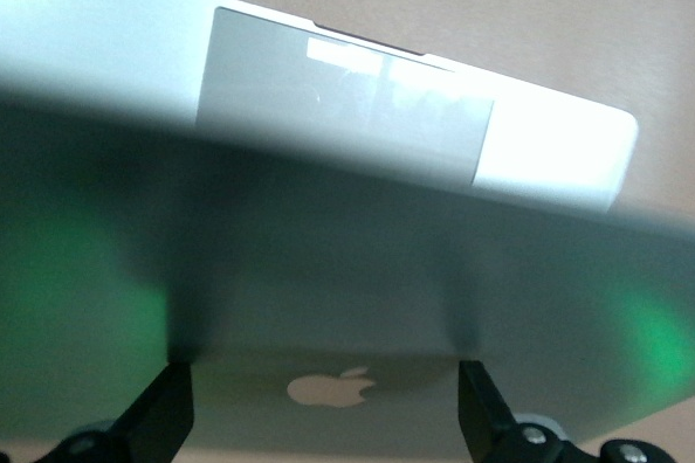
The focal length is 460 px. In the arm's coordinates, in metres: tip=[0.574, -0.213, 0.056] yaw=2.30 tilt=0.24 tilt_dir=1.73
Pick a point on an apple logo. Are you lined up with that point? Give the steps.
Apple logo: at (325, 387)
Where the gripper would land: (327, 372)
Error right in the image ≈ -0.001 m
Error up in the image ≈ -0.004 m
Image right, in the arm's axes = (cos(yaw), sin(yaw)) = (cos(2.30), sin(2.30)) = (-0.666, 0.746)
Image up, in the arm's axes = (-sin(yaw), cos(yaw)) = (-0.746, -0.666)
Move = error right × image right + error up × image up = -0.001 × (-0.666, 0.746) + (-0.004) × (-0.746, -0.666) = (0.004, 0.002) m
Goal = tip + move = (0.574, -0.213) + (0.004, 0.002) = (0.578, -0.211) m
Length of the move = √(0.004² + 0.002²) = 0.004 m
Lined up (within 0.02 m)? 0.004 < 0.02, so yes
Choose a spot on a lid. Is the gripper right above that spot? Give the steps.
Lid: at (352, 267)
Where the gripper would land: (327, 372)
Error right in the image ≈ 0.002 m
Error up in the image ≈ 0.057 m
Image right, in the arm's axes = (cos(yaw), sin(yaw)) = (cos(2.30), sin(2.30)) = (-0.666, 0.746)
Image up, in the arm's axes = (-sin(yaw), cos(yaw)) = (-0.746, -0.666)
Move = error right × image right + error up × image up = 0.002 × (-0.666, 0.746) + 0.057 × (-0.746, -0.666) = (-0.044, -0.036) m
Goal = tip + move = (0.574, -0.213) + (-0.044, -0.036) = (0.530, -0.249) m
Length of the move = √((-0.044)² + (-0.036)²) = 0.057 m
Lined up (within 0.02 m)? 0.057 ≥ 0.02, so no
